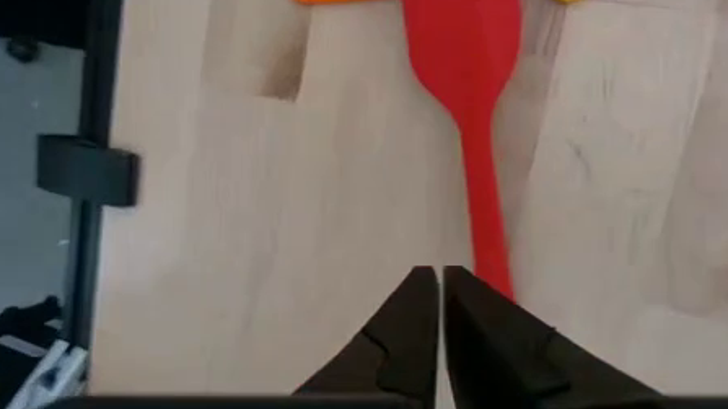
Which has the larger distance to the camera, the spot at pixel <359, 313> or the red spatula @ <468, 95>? spot at pixel <359, 313>
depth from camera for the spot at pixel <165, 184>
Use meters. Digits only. 0.243
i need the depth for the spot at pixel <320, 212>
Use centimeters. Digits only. 22.3
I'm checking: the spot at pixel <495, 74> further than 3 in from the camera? Yes.
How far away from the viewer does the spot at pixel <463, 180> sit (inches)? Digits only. 7.9
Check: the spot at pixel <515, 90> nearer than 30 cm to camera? Yes.
